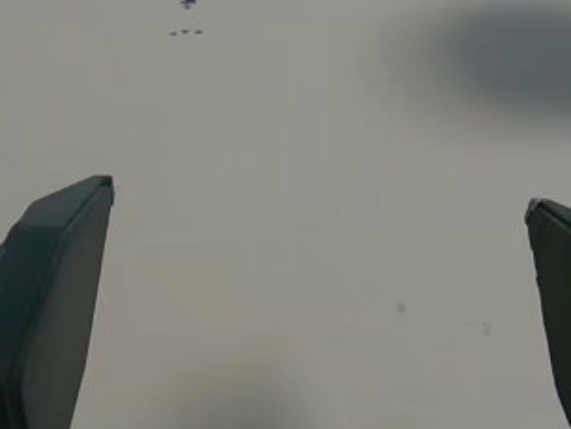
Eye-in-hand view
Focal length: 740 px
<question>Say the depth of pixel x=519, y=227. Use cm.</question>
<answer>21.5 cm</answer>
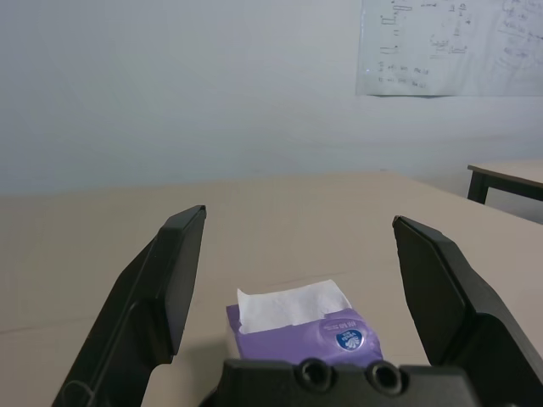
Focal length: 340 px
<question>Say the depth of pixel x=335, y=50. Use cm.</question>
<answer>99.8 cm</answer>
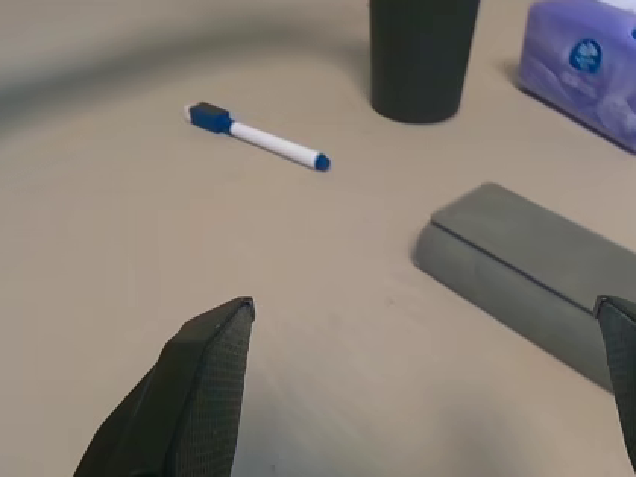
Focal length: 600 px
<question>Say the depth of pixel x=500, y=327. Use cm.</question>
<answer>24.5 cm</answer>
